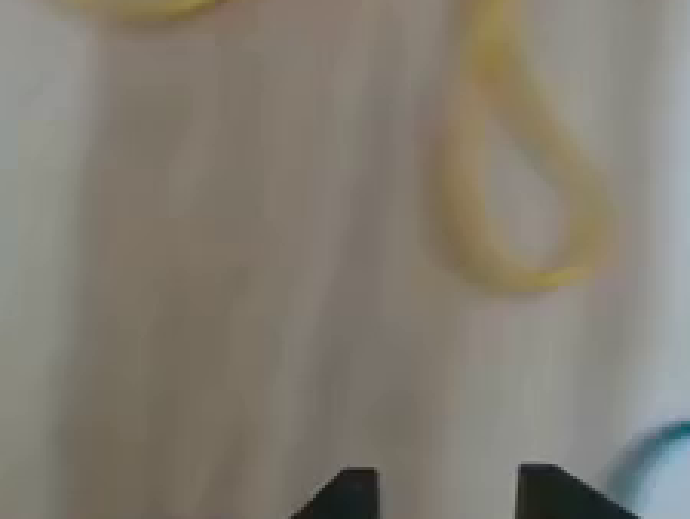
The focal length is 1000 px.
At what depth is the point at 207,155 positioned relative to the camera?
0.150m

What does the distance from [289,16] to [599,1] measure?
62mm

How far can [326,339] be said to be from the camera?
154mm

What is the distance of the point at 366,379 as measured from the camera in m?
0.156

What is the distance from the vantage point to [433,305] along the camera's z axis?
0.533 ft

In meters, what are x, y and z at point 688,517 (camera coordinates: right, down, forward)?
(0.063, 0.048, 0.179)

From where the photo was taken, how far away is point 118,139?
0.474 feet

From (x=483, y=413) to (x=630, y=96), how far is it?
0.067 m

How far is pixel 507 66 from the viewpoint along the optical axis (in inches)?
6.88

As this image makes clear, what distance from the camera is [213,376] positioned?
145 millimetres

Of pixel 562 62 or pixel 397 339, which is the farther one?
pixel 562 62

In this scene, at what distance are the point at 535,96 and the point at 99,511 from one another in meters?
0.101

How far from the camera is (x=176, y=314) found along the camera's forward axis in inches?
5.69

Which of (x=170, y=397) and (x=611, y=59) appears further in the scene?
(x=611, y=59)

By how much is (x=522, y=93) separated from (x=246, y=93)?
51 mm

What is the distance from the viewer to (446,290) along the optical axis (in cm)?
16.4

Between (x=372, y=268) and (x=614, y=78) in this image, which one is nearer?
(x=372, y=268)

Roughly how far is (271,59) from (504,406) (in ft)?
0.222

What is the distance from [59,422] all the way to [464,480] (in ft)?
0.214

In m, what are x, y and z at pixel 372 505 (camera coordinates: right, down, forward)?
(0.003, 0.024, 0.095)

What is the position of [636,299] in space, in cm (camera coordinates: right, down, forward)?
(5.3, 0.7, 18.0)
